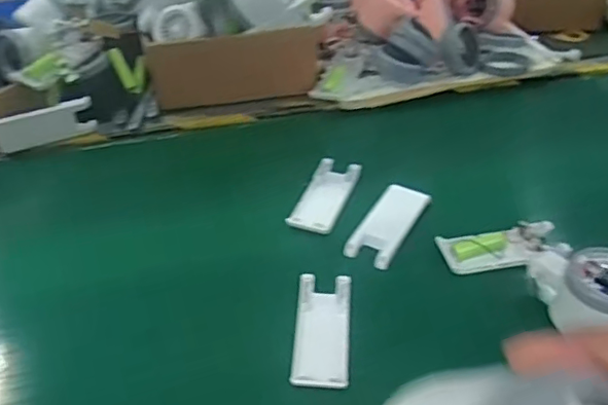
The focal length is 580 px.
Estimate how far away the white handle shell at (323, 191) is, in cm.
56.0
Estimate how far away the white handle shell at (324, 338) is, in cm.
44.1
